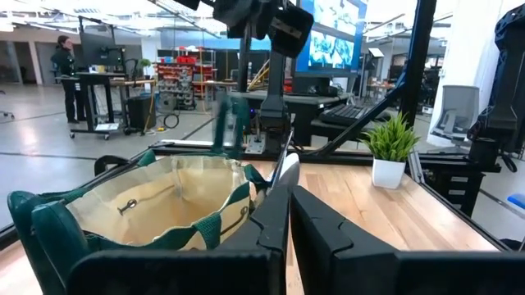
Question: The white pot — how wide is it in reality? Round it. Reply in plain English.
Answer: Probably around 5 cm.

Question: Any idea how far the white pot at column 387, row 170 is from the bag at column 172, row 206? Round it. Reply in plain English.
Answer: It comes to 38 cm.

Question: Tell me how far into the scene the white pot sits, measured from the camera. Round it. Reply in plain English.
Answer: It's roughly 48 cm from the lens.

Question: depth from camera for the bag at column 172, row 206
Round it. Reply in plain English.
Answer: Maybe 26 cm.

